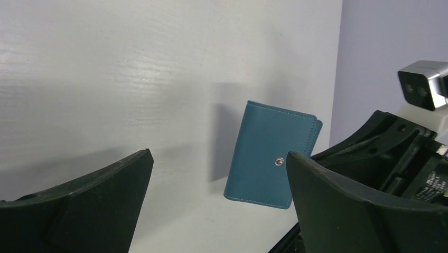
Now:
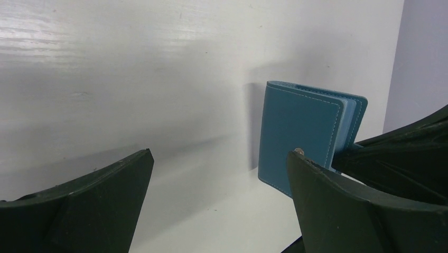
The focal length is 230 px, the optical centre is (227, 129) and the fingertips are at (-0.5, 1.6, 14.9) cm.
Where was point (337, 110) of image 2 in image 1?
[312, 123]
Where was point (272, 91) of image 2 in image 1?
[252, 108]
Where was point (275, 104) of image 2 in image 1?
[254, 119]
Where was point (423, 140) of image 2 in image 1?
[360, 152]
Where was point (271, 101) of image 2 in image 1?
[250, 116]
